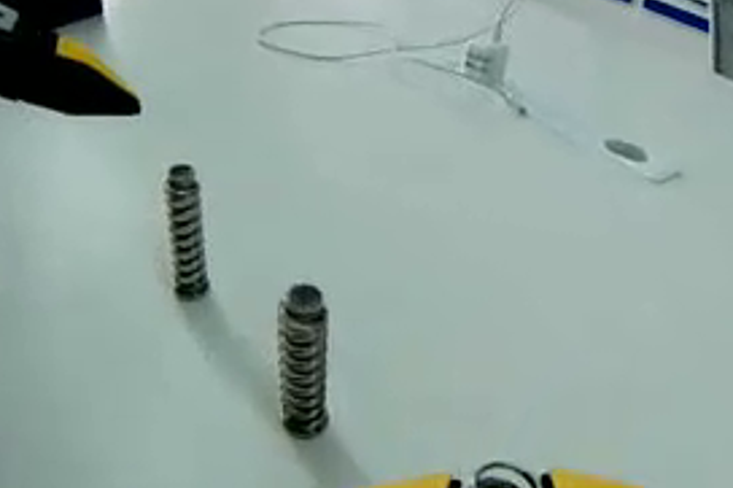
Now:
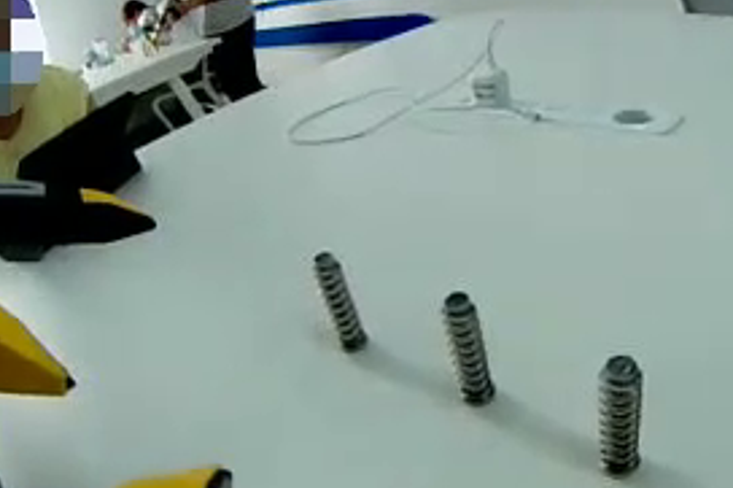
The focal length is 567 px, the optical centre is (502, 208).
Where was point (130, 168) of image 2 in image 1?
[87, 10]
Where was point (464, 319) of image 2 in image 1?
[308, 327]
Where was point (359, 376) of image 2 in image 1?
[184, 336]
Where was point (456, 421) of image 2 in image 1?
[269, 446]
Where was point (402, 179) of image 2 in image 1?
[347, 120]
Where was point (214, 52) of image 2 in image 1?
out of view
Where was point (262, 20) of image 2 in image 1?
out of view
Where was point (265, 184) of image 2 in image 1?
[205, 73]
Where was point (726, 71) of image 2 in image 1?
out of view
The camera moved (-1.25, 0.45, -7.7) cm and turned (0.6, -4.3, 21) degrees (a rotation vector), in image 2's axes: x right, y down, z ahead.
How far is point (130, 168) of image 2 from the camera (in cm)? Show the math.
In image 1: (87, 10)
Lens distortion: too large to triangulate
Estimated depth ≈ 65.1 cm
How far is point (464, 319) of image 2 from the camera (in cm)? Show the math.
In image 1: (308, 327)
Lens distortion: too large to triangulate
Estimated depth ≈ 23.2 cm
